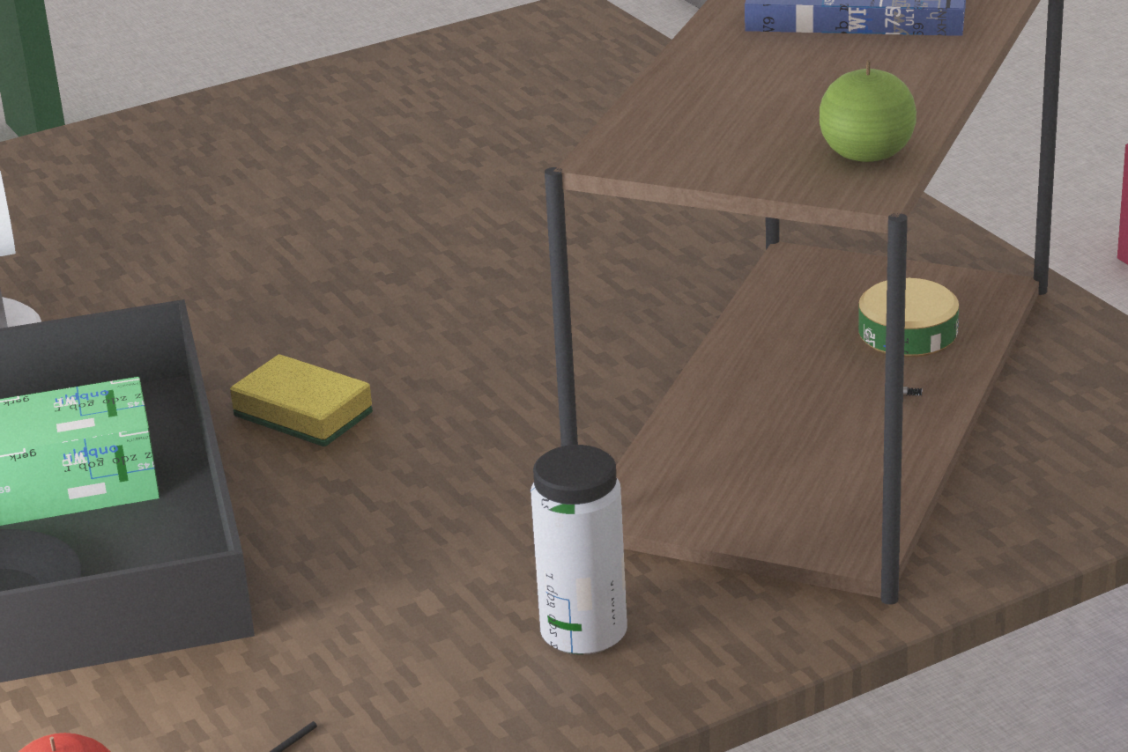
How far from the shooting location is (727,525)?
189.0 cm

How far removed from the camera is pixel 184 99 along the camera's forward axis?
2.668 m

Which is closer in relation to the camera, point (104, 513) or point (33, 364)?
point (104, 513)

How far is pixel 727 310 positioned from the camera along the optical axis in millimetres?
2179

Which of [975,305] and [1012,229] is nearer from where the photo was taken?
[975,305]

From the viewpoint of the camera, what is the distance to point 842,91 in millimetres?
1703

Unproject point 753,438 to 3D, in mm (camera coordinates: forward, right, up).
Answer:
(1995, 154, -50)

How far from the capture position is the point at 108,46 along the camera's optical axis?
16.386 ft

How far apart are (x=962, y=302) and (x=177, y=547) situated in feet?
2.388

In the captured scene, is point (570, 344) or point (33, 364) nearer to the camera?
point (570, 344)

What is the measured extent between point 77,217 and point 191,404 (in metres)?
0.409

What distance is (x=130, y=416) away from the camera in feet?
6.403

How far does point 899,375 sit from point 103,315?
0.740 metres

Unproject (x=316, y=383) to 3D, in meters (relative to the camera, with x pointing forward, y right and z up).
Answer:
(2.074, -0.209, -0.006)

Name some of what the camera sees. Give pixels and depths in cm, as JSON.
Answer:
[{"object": "can", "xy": [922, 317], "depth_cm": 208.0}, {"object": "jar", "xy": [579, 549], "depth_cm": 172.6}]

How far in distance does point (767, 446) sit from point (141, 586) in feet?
1.715

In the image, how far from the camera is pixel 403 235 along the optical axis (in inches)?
93.06

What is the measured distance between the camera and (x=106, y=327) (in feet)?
6.913
